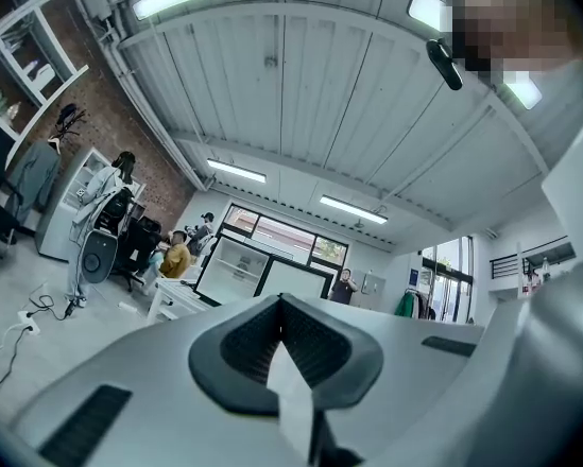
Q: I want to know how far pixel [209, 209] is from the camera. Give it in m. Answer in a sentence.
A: The camera depth at pixel [209, 209] is 4.22m.
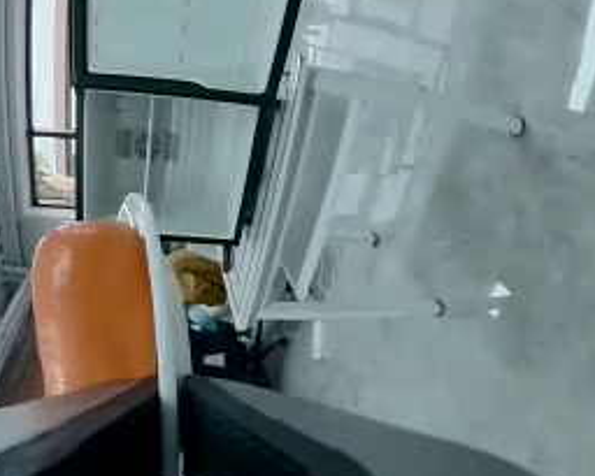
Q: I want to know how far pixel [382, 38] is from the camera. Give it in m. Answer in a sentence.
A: The camera depth at pixel [382, 38] is 1.68m.
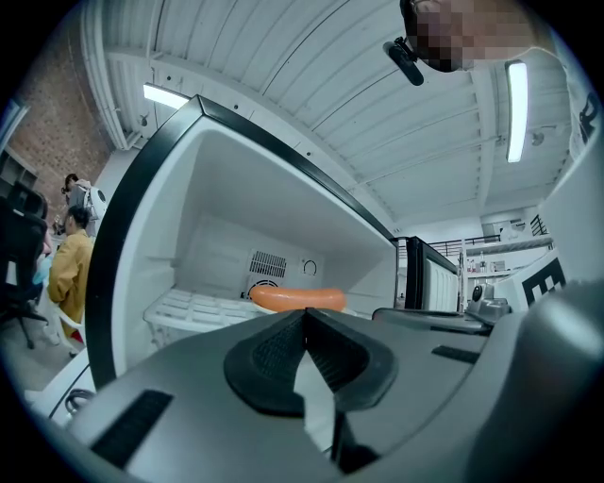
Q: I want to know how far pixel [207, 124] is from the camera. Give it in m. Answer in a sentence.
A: The camera depth at pixel [207, 124] is 0.08m.
